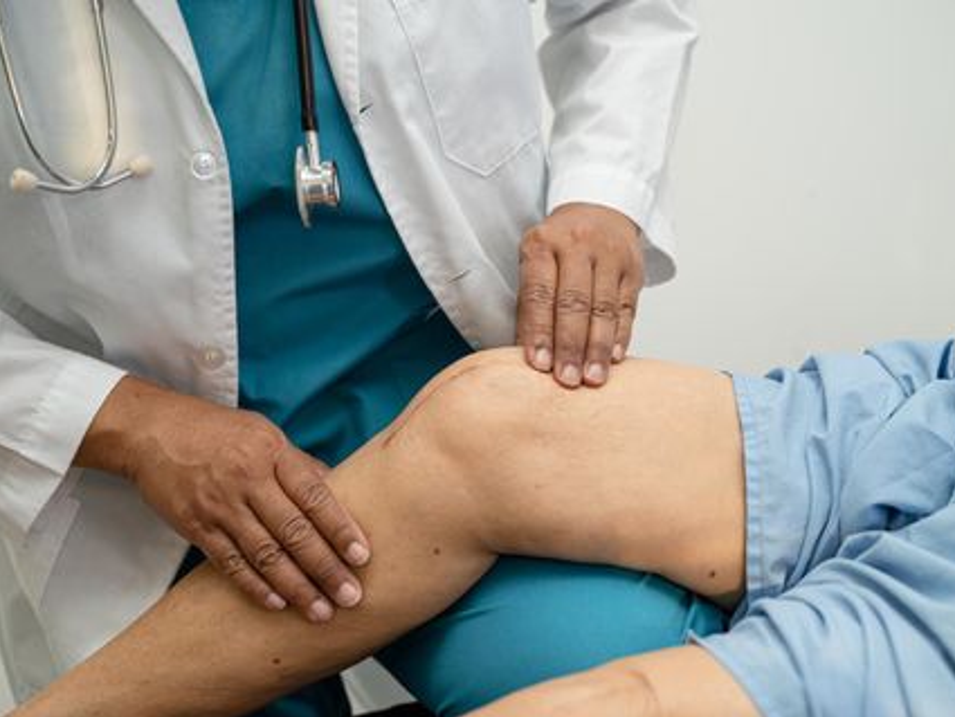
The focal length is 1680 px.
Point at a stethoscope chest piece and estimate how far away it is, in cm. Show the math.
Location: (313, 180)
Edges: (308, 228), (311, 133)
Size in the image = sqrt((311 - 308)^2 + (228 - 133)^2) = 95 px
Actual size ≈ 6.0 cm
Distance = focal length * actual size / size in the image = 1680 * 6.0 / 95 = 106.1 cm
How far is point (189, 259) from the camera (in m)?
1.115
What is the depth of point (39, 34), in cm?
107.1
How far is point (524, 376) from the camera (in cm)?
104.3
